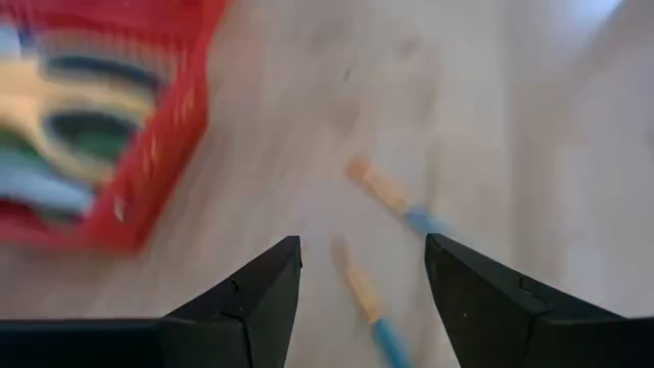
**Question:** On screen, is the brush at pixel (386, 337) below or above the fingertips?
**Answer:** below

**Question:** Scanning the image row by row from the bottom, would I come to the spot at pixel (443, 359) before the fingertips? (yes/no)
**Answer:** yes

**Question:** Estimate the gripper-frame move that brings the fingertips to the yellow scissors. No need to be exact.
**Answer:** 14 centimetres left; 4 centimetres up; 5 centimetres forward

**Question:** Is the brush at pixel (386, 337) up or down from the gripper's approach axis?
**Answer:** down

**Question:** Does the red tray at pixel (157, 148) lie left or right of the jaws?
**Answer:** left

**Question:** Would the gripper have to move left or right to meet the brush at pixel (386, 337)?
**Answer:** right

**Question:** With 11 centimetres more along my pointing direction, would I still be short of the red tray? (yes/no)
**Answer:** no

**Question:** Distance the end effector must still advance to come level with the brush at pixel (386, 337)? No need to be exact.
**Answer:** 2 centimetres

